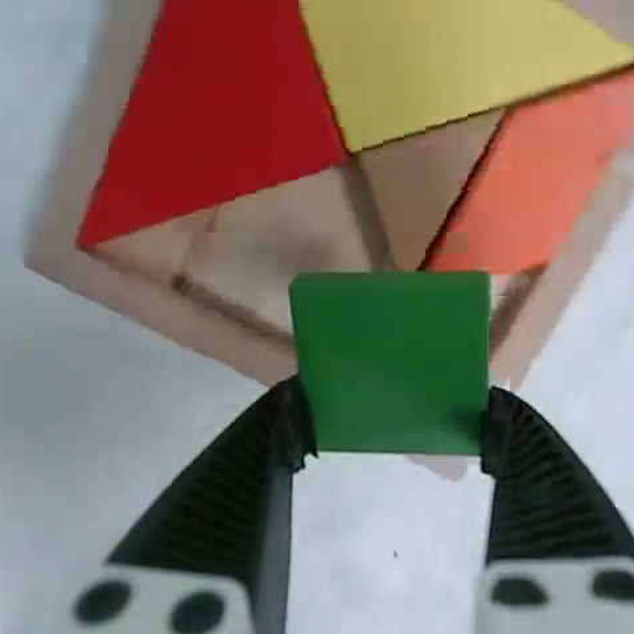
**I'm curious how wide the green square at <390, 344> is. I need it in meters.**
Around 0.036 meters, I'd say.

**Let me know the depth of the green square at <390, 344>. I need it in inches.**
The depth is 4.3 inches.

